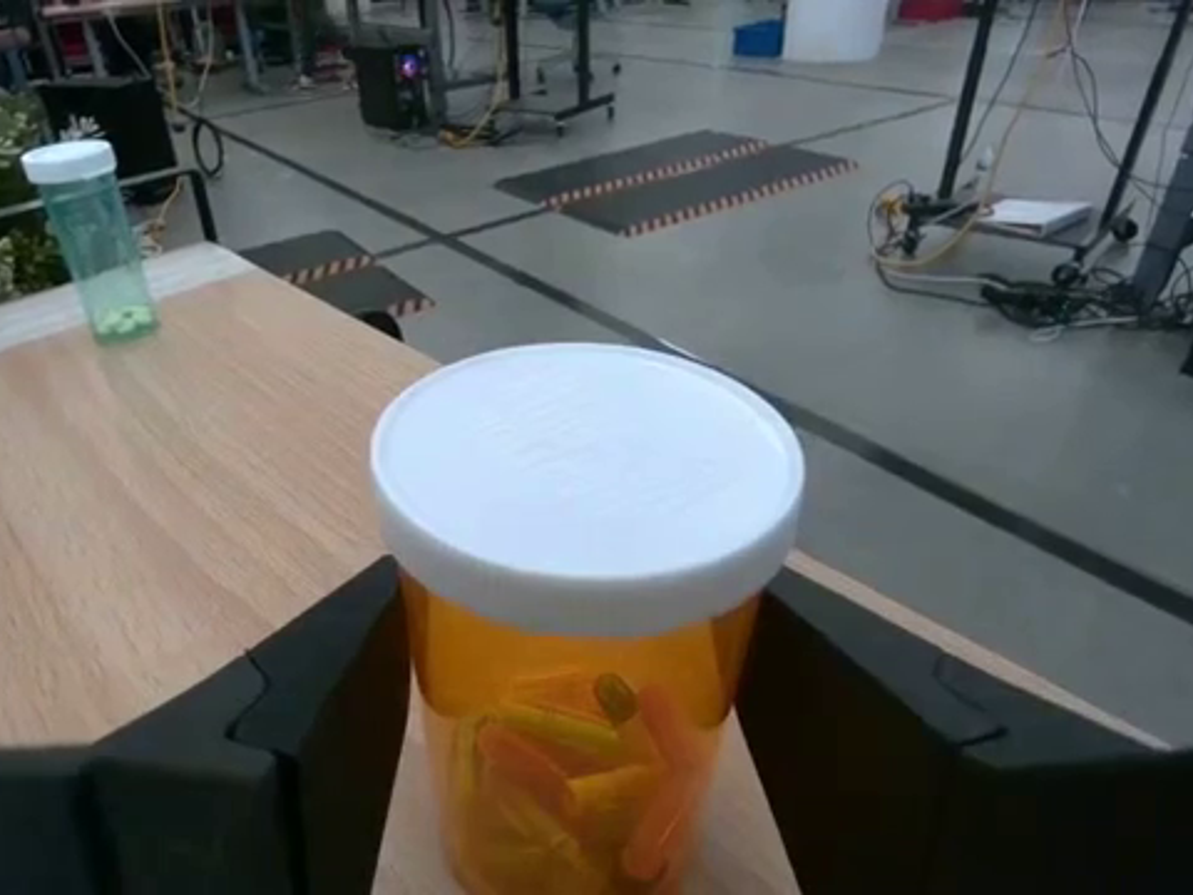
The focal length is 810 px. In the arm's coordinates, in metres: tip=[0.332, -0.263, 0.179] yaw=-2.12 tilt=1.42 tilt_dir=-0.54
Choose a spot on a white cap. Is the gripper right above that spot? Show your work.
White cap: at (585, 473)
Going straight down, the gripper lands at: (572, 597)
Error right in the image ~ 0.001 m
Error up in the image ~ -0.011 m (as if seen from straight overhead; perspective puts the point's pixel above the landing spot)
Image right, in the arm's axes = (cos(yaw), sin(yaw)) = (cos(-2.12), sin(-2.12)) = (-0.522, -0.853)
Image up, in the arm's axes = (-sin(yaw), cos(yaw)) = (0.853, -0.522)
Move = error right * image right + error up * image up = 0.001 * (-0.522, -0.853) + (-0.011) * (0.853, -0.522) = (-0.010, 0.005) m
Goal = tip + move = (0.332, -0.263) + (-0.010, 0.005) = (0.322, -0.258) m
Length of the move = sqrt((-0.010)**2 + 0.005**2) = 0.011 m
Lined up (within 0.02 m)? 0.011 < 0.02, so yes
